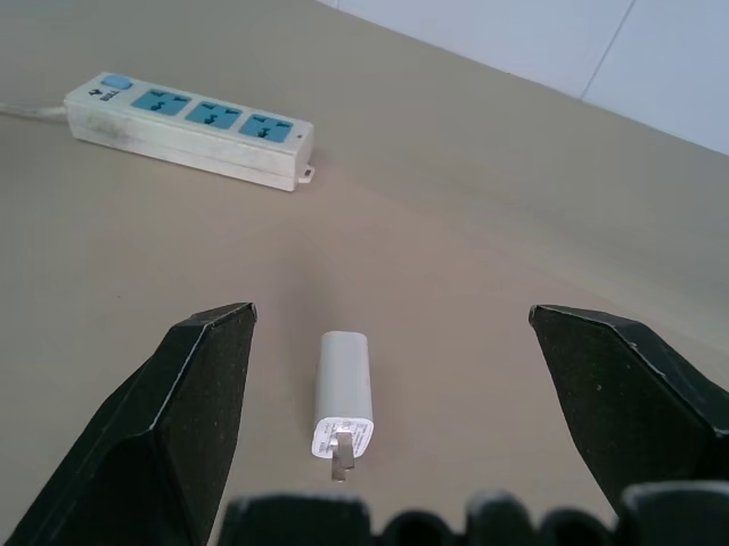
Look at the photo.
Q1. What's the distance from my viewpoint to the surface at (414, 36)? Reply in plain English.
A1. In this image, the depth of the surface at (414, 36) is roughly 62.0 cm.

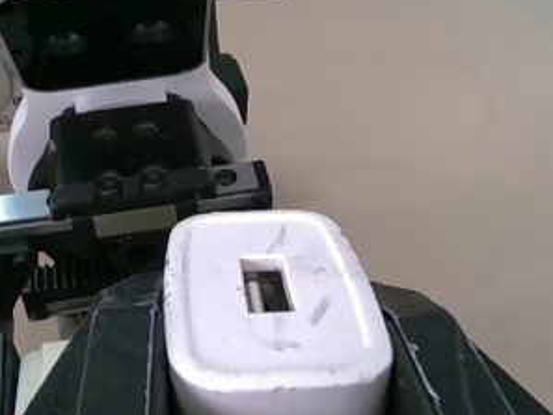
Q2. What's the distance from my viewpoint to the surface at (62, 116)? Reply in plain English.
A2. In this image, the depth of the surface at (62, 116) is roughly 17.3 cm.

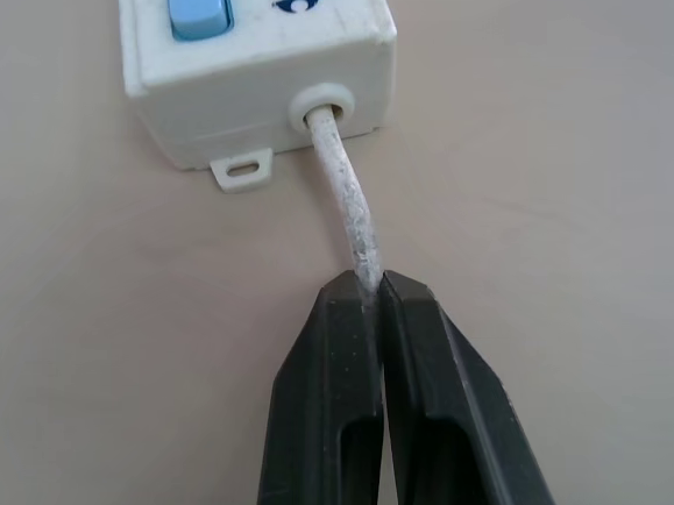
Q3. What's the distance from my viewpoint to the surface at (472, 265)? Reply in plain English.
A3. In this image, the depth of the surface at (472, 265) is roughly 10.8 cm.

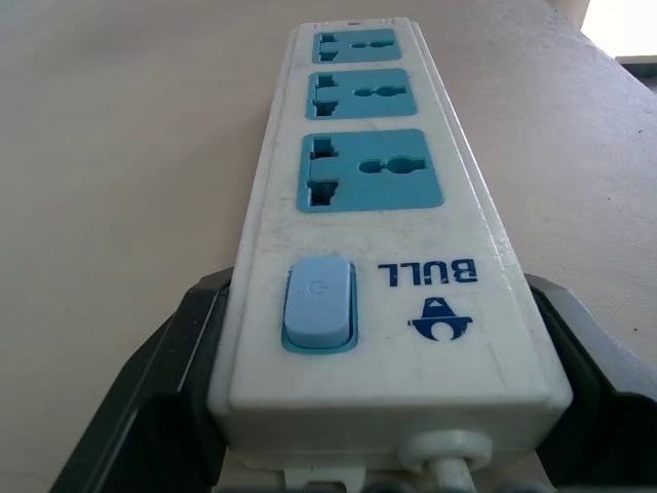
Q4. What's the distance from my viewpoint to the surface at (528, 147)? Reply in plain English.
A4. In this image, the depth of the surface at (528, 147) is roughly 15.0 cm.

